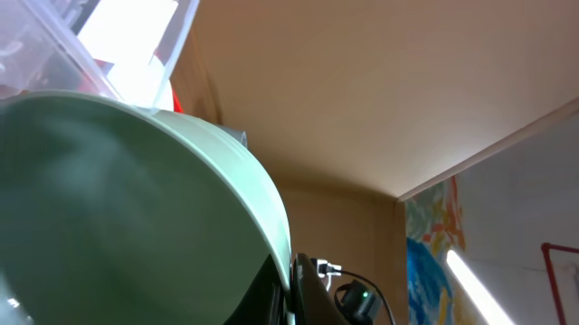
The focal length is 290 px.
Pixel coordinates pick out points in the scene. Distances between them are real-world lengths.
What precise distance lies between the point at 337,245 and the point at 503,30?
0.877 meters

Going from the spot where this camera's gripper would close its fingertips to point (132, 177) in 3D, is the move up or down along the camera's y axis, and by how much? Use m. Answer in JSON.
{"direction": "up", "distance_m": 0.028}

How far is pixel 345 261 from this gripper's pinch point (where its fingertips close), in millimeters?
1088

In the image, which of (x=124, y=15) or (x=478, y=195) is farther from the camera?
(x=478, y=195)

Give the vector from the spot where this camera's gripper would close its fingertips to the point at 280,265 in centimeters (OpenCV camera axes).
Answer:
(-0.1, -0.8, -2.2)

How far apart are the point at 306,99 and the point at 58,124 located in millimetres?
619

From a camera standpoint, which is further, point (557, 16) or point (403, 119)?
point (403, 119)

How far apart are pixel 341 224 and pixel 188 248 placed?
108.4 centimetres

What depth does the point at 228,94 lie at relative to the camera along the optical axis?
71.6 centimetres

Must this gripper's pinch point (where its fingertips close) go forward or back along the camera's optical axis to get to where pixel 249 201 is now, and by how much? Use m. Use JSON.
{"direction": "back", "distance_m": 0.022}

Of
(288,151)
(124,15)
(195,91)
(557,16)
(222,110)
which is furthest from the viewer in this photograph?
(288,151)

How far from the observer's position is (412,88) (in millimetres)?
593

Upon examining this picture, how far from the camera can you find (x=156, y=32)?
23.3 centimetres

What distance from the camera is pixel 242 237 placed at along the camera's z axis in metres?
0.118

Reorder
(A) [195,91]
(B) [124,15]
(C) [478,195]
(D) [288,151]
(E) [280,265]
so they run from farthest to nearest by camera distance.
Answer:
1. (C) [478,195]
2. (D) [288,151]
3. (A) [195,91]
4. (B) [124,15]
5. (E) [280,265]

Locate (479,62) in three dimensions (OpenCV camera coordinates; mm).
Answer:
(329, -176, 507)

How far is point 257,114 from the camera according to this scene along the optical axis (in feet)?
2.523

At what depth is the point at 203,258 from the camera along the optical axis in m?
0.124

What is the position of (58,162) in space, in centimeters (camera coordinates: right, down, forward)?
(-8.4, -0.1, 10.6)

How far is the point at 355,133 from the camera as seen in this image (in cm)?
77.2

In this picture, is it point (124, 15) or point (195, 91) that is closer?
point (124, 15)

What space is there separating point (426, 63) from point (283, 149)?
48.8 centimetres

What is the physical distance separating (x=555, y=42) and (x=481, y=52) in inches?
3.78

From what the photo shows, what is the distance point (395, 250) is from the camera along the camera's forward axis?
1.099 m

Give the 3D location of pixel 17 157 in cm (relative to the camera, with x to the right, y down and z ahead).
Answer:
(-9.0, -0.2, 9.6)

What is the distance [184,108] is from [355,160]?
1.789ft

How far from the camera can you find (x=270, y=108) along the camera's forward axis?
74.0 centimetres
